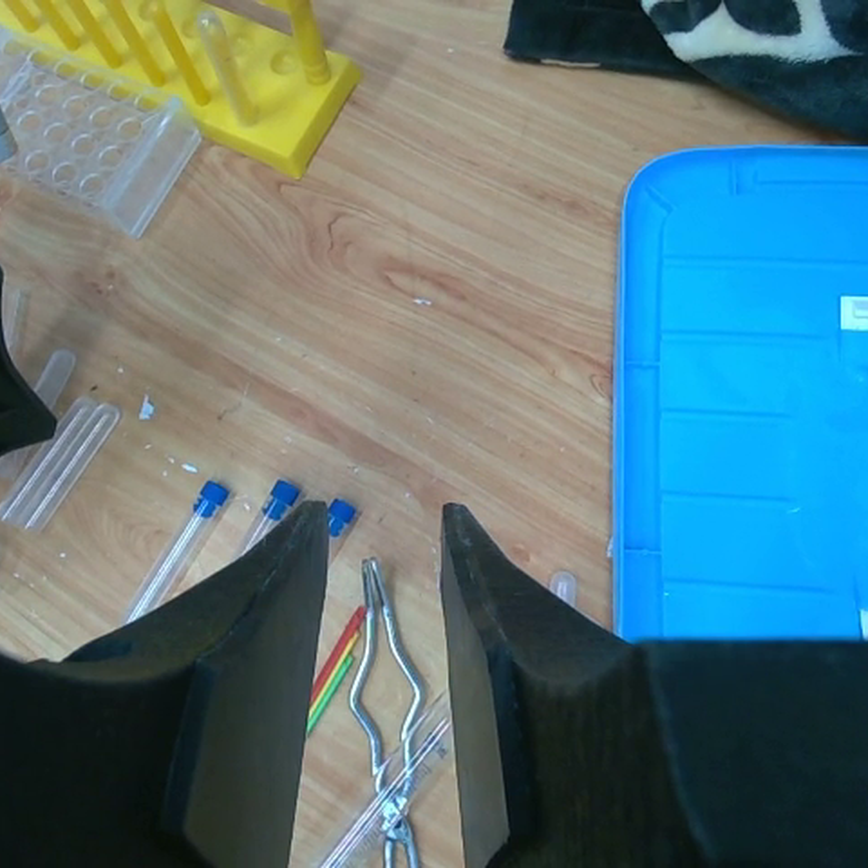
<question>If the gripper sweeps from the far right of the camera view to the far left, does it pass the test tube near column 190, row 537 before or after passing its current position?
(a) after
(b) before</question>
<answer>(a) after</answer>
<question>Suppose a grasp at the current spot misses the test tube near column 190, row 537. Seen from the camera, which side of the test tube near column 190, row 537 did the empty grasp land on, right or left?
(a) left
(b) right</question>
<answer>(b) right</answer>
